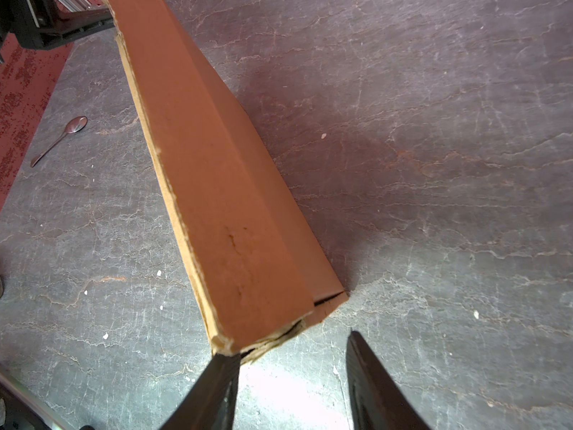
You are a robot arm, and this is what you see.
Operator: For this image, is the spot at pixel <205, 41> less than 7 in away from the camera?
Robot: No
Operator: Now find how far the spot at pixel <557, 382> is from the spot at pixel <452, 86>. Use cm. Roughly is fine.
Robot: 27
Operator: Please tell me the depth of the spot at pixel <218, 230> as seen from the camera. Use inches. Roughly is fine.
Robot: 4
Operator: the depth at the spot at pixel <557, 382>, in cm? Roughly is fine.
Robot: 19
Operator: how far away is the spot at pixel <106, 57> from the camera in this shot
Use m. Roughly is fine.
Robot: 0.51
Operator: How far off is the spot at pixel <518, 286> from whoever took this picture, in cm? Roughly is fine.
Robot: 21
